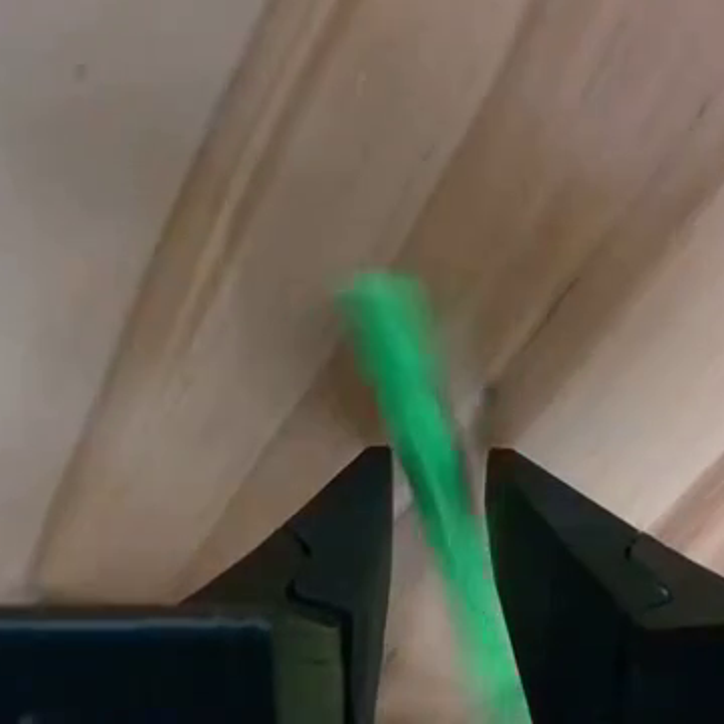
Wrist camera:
Work out how much the end effector should move sideways and vertically to point at the green pen located at (413,393). I need it in cm.
left by 0.6 / up by 1.4
distance from camera to the green pen located at (413,393)? I need it in cm.
10.8
